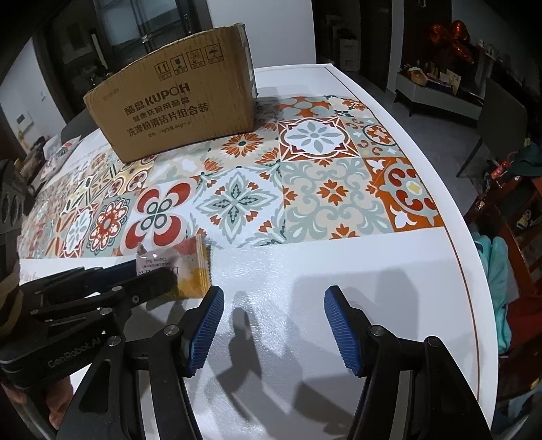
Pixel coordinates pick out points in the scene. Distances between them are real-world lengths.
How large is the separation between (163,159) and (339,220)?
25.0cm

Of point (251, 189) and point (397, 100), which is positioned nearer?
point (251, 189)

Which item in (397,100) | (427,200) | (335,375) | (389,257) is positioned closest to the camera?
(335,375)

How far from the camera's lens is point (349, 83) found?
1.114ft

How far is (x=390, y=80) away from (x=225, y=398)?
2.867 meters

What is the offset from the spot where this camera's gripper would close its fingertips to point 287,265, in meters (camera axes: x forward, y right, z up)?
(0.024, 0.009, 0.013)

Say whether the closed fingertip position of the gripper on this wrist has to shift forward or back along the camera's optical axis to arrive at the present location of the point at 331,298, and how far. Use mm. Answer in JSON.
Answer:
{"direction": "back", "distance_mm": 22}

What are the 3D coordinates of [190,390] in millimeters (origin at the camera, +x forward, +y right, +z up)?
(109, -60, -112)

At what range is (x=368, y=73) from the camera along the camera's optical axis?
2142mm

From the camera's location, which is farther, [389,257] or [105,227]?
[105,227]

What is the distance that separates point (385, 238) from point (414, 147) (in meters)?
0.153

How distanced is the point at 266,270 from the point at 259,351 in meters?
0.060

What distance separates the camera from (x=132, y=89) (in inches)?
6.56

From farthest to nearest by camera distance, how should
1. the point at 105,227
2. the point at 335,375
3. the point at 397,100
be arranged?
the point at 397,100 → the point at 105,227 → the point at 335,375

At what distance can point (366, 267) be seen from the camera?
0.143 meters

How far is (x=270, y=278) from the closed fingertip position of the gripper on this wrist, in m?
0.021

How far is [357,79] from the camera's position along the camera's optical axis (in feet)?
7.170

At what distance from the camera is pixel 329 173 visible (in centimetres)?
19.7

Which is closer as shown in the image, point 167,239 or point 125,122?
point 167,239

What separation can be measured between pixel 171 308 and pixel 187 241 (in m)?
0.056

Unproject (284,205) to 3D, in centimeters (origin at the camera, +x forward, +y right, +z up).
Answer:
(18.2, 0.9, 2.4)

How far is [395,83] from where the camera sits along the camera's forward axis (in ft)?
5.243

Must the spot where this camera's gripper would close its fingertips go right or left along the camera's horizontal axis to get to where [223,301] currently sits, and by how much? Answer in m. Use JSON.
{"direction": "left", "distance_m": 0.032}

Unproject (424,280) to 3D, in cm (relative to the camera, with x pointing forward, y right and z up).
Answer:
(13.0, 11.7, -3.7)

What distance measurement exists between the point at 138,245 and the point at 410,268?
24.9 cm

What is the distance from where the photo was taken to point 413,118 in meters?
1.525

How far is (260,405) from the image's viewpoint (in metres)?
0.102
